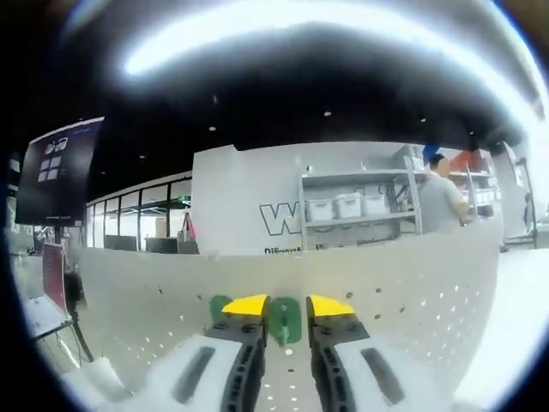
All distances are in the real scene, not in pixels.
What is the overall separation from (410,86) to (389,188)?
1.65 meters

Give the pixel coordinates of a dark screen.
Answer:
(58, 170)

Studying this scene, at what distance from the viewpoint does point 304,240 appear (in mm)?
2080

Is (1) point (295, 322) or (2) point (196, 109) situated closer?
(1) point (295, 322)

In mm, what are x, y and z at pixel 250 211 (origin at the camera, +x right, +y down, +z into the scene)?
(-526, 8, 2679)

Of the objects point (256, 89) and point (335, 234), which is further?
point (335, 234)

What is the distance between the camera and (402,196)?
2.47m

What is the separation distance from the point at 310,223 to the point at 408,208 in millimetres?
1468

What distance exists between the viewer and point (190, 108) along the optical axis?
1.79 metres

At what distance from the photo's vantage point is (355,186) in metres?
2.58

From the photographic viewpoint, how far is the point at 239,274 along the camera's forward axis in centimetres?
13.5

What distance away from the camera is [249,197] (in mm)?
2708

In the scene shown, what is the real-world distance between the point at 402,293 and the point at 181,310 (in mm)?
204

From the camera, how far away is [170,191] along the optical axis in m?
3.47

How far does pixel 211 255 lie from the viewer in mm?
140

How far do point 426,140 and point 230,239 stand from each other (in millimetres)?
3925

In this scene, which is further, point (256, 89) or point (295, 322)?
point (256, 89)

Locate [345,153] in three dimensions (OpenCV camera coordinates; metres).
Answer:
(0.962, -0.930, 2.713)

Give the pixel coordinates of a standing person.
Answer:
[439, 202]
